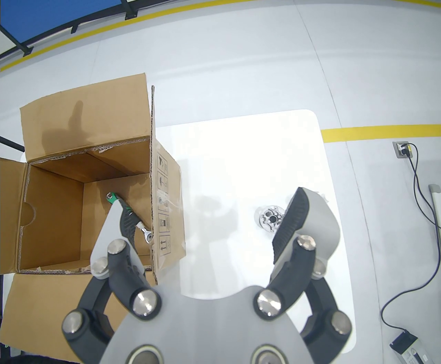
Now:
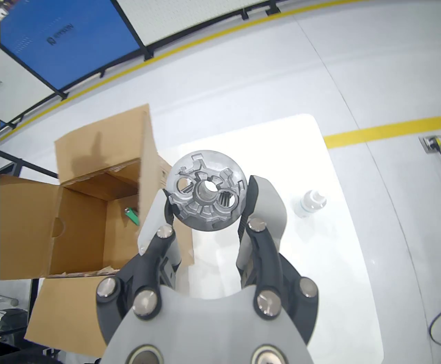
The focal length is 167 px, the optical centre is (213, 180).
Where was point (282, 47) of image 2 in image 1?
[279, 31]
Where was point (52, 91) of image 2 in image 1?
[13, 44]
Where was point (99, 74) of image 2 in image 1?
[71, 29]
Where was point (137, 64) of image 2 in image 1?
[117, 22]
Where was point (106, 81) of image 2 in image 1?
[79, 38]
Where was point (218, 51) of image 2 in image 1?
[211, 23]
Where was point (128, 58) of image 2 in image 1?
[106, 13]
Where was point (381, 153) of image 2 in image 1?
[358, 153]
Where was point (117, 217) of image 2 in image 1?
[96, 202]
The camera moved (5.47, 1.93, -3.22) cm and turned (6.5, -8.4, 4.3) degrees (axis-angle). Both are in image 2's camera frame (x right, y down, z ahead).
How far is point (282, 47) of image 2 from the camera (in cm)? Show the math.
In image 1: (279, 31)
Lens distortion: too large to triangulate
Estimated depth ≈ 145.3 cm
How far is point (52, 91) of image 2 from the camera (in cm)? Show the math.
In image 1: (13, 44)
Lens distortion: too large to triangulate
Estimated depth ≈ 213.7 cm
